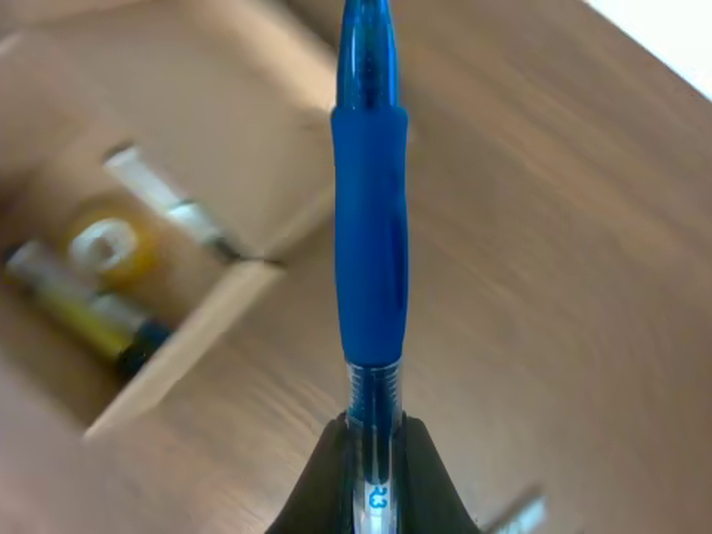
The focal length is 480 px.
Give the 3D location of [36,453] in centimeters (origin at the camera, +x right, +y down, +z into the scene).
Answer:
(-23.4, 13.7, 36.2)

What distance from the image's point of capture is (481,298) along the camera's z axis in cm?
37.7

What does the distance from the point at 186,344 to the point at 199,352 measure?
0.069 metres

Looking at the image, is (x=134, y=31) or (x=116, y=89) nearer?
(x=116, y=89)

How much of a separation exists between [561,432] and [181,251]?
1.074 feet

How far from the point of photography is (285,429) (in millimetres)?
367

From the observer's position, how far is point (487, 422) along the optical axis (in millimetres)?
370

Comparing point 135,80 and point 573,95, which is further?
point 573,95

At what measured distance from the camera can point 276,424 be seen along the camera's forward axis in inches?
14.44

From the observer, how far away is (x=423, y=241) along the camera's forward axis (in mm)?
379

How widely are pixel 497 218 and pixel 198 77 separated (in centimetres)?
24.3

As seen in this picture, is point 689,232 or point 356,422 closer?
point 356,422

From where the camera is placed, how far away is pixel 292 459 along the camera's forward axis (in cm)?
36.5

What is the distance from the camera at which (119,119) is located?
0.919 feet

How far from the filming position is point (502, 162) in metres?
0.385

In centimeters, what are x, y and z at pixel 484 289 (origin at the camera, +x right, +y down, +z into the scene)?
(10.2, 1.8, 37.7)

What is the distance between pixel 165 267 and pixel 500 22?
13.20 inches

